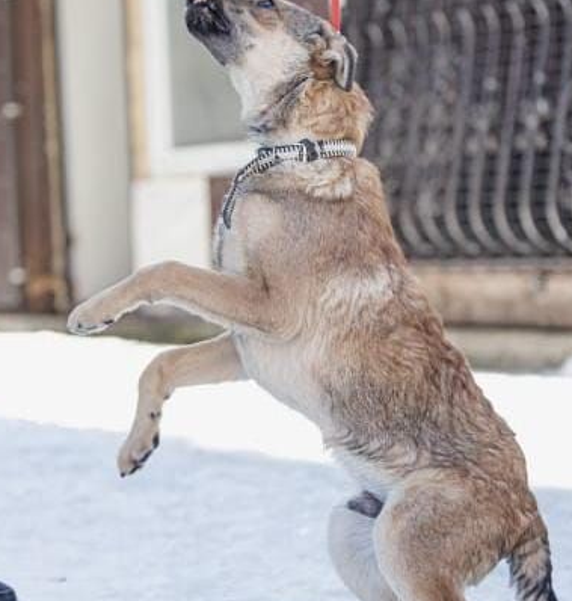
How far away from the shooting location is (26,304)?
11.3m

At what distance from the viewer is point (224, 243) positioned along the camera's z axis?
12.3ft

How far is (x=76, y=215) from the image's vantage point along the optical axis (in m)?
11.4

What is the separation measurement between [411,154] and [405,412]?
601 centimetres

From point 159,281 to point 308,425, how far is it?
331 cm

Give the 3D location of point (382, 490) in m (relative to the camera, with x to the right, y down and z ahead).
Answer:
(0.21, 0.41, 3.48)

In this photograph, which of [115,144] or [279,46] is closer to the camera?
[279,46]

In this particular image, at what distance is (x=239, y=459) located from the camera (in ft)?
20.1

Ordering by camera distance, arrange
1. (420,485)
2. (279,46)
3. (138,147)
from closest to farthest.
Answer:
(420,485), (279,46), (138,147)

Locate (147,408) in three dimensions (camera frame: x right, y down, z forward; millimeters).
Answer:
(-316, 246, 3672)

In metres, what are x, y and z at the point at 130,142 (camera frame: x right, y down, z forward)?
(-1.03, -1.04, 10.67)

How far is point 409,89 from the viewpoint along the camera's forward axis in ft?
30.9

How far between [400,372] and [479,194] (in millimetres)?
5683

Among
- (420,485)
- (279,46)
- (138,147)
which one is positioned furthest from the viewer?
(138,147)

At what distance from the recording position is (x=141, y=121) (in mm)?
10463

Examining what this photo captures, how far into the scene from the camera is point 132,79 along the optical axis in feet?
34.4

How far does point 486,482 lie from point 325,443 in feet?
1.33

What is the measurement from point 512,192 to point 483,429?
607 cm

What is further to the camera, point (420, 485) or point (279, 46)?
point (279, 46)

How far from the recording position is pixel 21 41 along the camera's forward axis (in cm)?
1124

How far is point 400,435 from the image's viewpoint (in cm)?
344

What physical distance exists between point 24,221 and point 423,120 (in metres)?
3.31

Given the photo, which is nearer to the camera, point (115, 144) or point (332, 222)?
point (332, 222)
